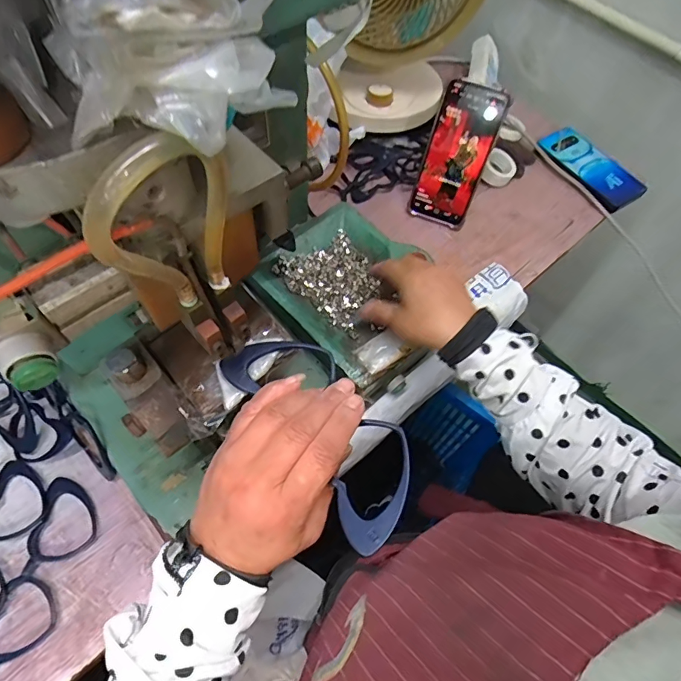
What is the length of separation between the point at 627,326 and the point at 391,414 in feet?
2.83

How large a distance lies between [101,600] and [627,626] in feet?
1.30

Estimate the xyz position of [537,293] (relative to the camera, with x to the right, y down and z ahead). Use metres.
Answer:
(0.520, -0.125, 1.193)

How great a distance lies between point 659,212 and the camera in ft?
2.68

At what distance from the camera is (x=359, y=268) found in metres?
0.50

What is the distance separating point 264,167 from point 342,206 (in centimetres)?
30.9

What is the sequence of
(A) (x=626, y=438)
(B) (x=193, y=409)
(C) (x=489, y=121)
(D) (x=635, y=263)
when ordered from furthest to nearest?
1. (D) (x=635, y=263)
2. (C) (x=489, y=121)
3. (A) (x=626, y=438)
4. (B) (x=193, y=409)

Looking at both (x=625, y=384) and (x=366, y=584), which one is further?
(x=625, y=384)

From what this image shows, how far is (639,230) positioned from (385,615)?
0.88 metres

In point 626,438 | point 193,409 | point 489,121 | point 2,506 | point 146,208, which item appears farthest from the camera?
point 489,121

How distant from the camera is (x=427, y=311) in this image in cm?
39.2

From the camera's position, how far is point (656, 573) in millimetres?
223

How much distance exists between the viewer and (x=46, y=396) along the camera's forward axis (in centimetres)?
44.3

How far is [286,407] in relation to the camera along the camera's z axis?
10.69 inches

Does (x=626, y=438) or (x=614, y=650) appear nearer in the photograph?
(x=614, y=650)

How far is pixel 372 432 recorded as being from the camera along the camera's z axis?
0.49 m

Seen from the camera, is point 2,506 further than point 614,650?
Yes

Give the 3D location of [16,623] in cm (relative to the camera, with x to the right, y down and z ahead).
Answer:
(-27.5, 24.0, 38.2)

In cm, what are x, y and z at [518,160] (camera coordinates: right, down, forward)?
(26.7, -27.0, 67.7)

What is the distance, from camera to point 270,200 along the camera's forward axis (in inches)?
9.27

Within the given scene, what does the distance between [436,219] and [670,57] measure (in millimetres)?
482

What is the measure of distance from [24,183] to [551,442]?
0.39 m

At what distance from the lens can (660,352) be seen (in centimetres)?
106.1
